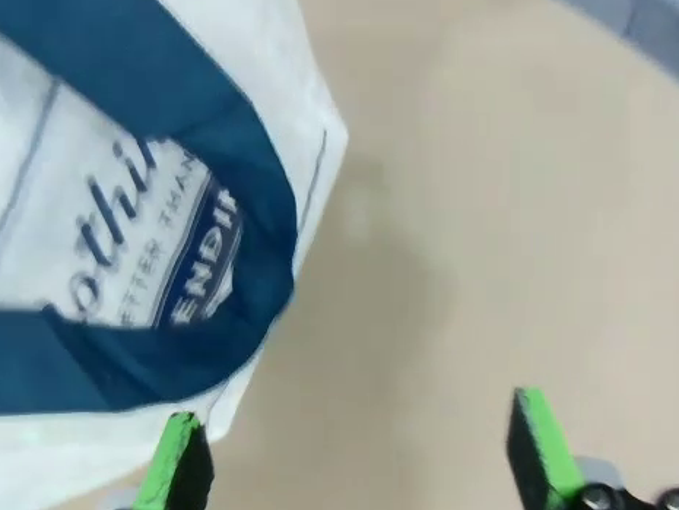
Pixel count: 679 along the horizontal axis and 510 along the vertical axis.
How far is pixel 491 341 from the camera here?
15.25 inches

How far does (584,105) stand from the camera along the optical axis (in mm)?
393

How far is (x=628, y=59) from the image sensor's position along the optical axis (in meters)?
0.392

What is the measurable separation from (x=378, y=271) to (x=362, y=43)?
0.183 meters

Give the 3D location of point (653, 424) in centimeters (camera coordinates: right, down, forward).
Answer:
(26.7, 13.5, 37.8)

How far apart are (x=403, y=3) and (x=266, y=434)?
1.193 feet

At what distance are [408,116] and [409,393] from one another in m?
0.210

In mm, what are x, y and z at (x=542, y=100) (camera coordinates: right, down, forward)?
(163, -125, 395)

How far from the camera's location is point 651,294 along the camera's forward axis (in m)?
0.384

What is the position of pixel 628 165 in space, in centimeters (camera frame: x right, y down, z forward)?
(23.7, -7.6, 38.9)

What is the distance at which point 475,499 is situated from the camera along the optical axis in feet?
1.250

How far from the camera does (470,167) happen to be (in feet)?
1.294

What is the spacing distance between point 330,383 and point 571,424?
19.6cm

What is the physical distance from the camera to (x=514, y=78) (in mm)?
397

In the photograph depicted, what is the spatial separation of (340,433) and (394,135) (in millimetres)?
230

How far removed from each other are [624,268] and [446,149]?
171 millimetres

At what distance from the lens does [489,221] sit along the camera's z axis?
15.42 inches

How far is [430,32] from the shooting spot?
40.4cm
